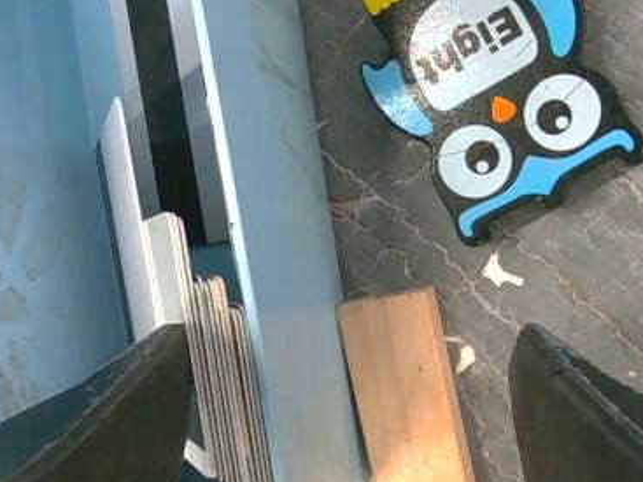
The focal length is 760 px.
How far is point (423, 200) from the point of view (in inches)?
8.01

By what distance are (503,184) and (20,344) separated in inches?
4.86

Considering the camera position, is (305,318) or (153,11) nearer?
(305,318)

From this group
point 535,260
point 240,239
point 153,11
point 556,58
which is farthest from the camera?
point 153,11

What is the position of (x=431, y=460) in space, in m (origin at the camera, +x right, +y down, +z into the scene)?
(0.029, 0.056, 0.193)

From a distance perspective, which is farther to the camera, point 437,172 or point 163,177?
point 163,177

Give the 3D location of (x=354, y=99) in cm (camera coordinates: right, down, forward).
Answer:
(0.9, -3.9, 20.8)

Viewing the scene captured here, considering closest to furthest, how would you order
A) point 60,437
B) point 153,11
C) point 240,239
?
point 60,437 → point 240,239 → point 153,11

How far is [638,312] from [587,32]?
0.072 metres

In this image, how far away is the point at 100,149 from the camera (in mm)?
229

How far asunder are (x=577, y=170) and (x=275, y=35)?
0.263ft

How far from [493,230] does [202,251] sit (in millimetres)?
82

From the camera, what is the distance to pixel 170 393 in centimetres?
13.0

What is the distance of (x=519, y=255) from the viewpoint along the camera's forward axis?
19.6 centimetres

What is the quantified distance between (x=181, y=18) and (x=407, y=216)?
8.5cm

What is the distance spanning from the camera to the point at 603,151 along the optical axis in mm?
171

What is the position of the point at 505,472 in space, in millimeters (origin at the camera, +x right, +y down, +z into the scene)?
(50, 63, 201)

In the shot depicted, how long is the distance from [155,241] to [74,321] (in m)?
0.045

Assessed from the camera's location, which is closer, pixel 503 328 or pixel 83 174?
pixel 503 328

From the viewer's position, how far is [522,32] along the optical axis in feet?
0.574

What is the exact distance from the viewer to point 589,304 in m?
0.191

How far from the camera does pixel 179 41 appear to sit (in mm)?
218

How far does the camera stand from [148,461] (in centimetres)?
11.7
